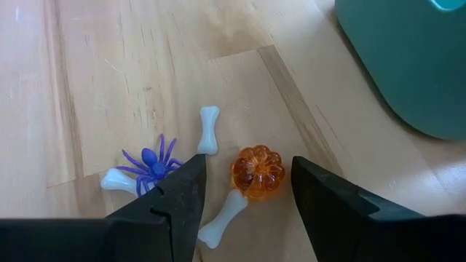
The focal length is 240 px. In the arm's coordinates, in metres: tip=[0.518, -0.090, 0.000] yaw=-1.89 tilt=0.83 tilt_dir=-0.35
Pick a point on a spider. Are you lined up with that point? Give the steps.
Spider: at (153, 173)
Spot straight below the gripper: (253, 169)
Error right in the image ≈ -0.045 m
Error up in the image ≈ -0.003 m
Image right, in the arm's axes = (cos(yaw), sin(yaw)) = (cos(-1.89), sin(-1.89)) = (-0.314, -0.949)
Image up, in the arm's axes = (-sin(yaw), cos(yaw)) = (0.949, -0.314)
Move = error right × image right + error up × image up = -0.045 × (-0.314, -0.949) + (-0.003) × (0.949, -0.314) = (0.011, 0.044) m
Target = tip + move = (0.518, -0.090) + (0.011, 0.044) = (0.529, -0.046) m
Distance to move = √(0.011² + 0.044²) = 0.045 m
Lined up (within 0.02 m)? 0.045 ≥ 0.02, so no
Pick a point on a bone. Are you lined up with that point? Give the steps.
Bone: at (209, 235)
Spot straight below the gripper: (253, 169)
Error right in the image ≈ -0.019 m
Error up in the image ≈ -0.028 m
Image right, in the arm's axes = (cos(yaw), sin(yaw)) = (cos(-1.89), sin(-1.89)) = (-0.314, -0.949)
Image up, in the arm's axes = (-sin(yaw), cos(yaw)) = (0.949, -0.314)
Move = error right × image right + error up × image up = -0.019 × (-0.314, -0.949) + (-0.028) × (0.949, -0.314) = (-0.021, 0.027) m
Target = tip + move = (0.518, -0.090) + (-0.021, 0.027) = (0.497, -0.063) m
Distance to move = √((-0.021)² + 0.027²) = 0.034 m
Lined up (within 0.02 m)? 0.034 ≥ 0.02, so no
